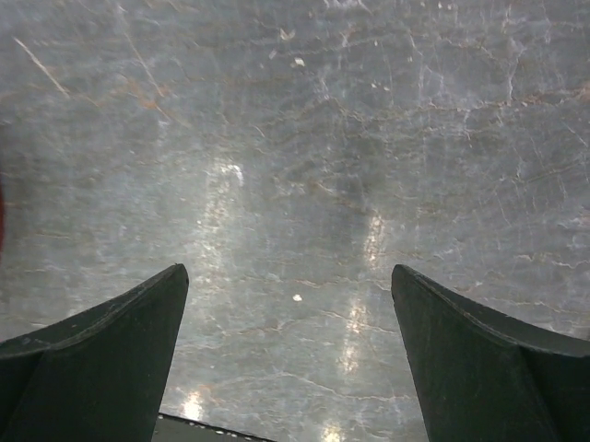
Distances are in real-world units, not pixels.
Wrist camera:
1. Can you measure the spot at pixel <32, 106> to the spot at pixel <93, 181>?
88 millimetres
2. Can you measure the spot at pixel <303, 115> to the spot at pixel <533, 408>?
271 millimetres
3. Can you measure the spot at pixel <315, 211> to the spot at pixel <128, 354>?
232 millimetres
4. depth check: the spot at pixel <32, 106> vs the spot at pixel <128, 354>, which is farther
The spot at pixel <32, 106>
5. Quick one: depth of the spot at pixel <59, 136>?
328 millimetres
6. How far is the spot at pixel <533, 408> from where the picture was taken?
63 millimetres
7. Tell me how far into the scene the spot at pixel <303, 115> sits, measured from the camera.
303 millimetres
